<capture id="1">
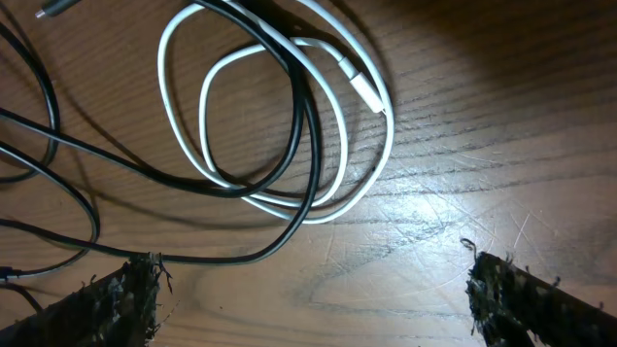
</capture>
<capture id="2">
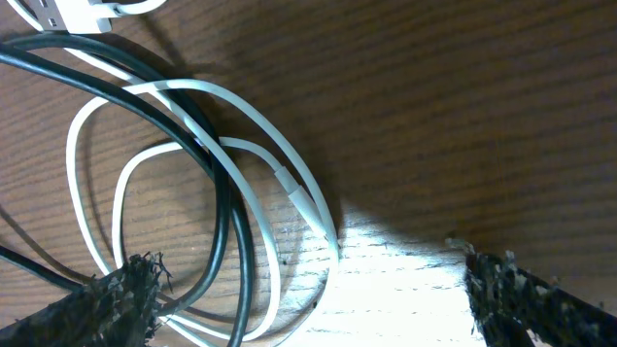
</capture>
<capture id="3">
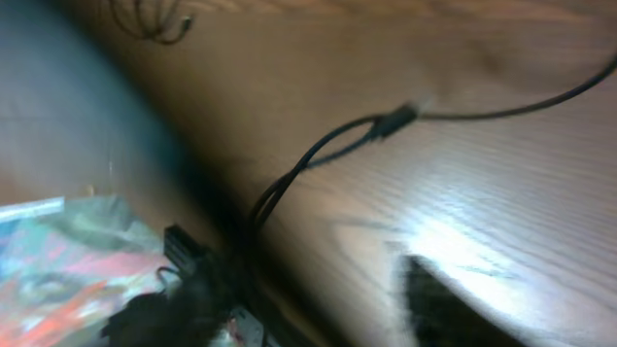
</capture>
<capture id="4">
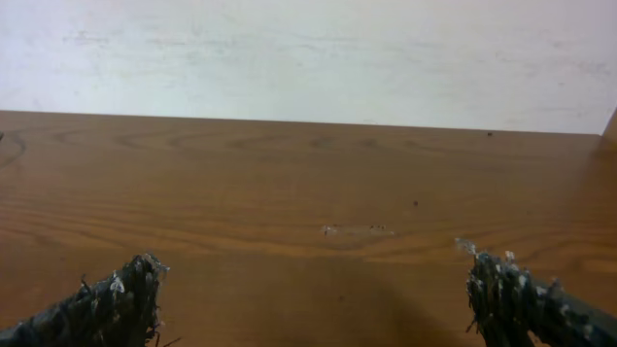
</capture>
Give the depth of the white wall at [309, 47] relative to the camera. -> about 54.7 centimetres
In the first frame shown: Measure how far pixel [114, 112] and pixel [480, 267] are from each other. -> about 18.9 centimetres
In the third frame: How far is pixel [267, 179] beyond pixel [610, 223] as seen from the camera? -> about 20.9 centimetres
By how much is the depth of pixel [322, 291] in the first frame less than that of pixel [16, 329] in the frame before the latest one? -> 58.5 centimetres
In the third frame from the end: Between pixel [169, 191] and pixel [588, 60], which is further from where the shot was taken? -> pixel [169, 191]
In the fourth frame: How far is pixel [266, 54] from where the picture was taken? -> about 55.5 centimetres
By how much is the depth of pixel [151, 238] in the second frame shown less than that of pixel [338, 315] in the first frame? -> 7.0 centimetres
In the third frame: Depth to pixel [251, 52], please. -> about 39.7 centimetres
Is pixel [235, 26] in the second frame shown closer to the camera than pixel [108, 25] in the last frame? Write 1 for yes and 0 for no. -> 1
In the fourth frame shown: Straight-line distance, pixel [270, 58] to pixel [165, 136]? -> about 23.0 centimetres
